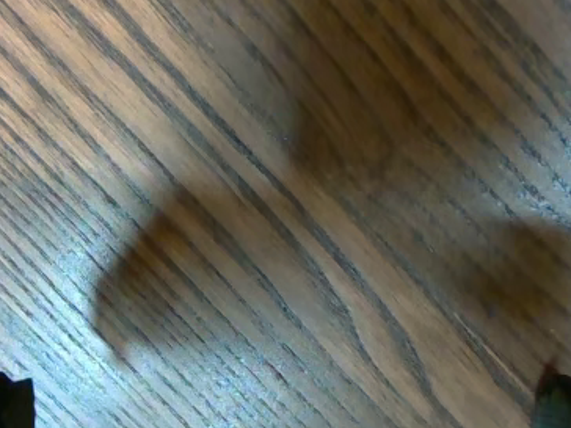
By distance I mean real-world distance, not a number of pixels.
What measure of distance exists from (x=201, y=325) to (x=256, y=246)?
21mm

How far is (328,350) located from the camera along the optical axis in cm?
10.1

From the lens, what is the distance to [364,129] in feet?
0.291

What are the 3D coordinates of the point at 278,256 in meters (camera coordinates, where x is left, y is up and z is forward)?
(0.001, -0.008, 0.097)

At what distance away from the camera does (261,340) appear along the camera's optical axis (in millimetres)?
103

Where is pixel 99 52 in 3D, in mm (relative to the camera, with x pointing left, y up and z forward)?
(34, 29, 92)

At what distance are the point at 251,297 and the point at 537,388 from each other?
0.187 ft

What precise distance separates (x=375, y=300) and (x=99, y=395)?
0.066 meters

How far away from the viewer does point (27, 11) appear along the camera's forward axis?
0.300 ft

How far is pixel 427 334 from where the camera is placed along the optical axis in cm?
9.7

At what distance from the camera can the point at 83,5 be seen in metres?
0.090

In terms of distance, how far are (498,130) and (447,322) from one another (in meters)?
0.036

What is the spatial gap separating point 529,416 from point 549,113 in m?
0.057

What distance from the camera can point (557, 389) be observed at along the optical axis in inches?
3.47

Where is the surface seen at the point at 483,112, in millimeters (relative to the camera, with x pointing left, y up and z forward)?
(-33, 17, 85)

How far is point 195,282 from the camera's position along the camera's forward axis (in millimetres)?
102

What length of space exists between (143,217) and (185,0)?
0.041 m

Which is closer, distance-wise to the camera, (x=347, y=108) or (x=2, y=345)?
(x=347, y=108)

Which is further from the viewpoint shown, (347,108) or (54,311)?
(54,311)

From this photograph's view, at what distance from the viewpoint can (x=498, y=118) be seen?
0.085m

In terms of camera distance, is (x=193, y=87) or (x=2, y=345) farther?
(x=2, y=345)
